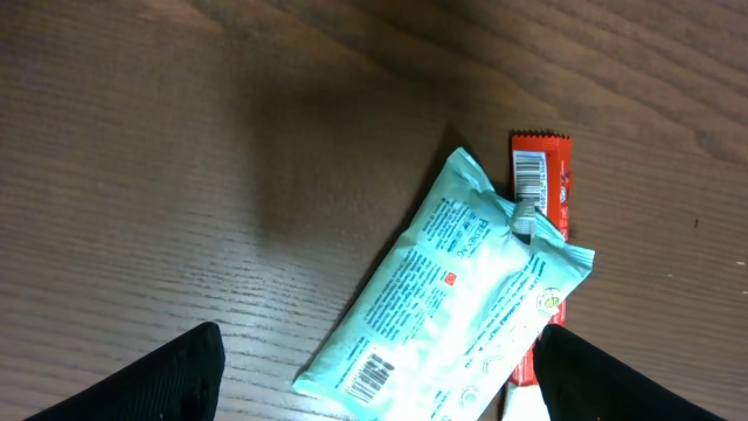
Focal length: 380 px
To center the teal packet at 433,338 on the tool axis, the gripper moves 2.5 centimetres to the right and 5.0 centimetres down.
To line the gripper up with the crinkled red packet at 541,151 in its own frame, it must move 1.8 centimetres up.
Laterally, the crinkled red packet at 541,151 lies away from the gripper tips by 8.0 centimetres to the right.
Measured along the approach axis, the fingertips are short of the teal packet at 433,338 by 5.3 centimetres.
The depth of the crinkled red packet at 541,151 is 18.3 centimetres.
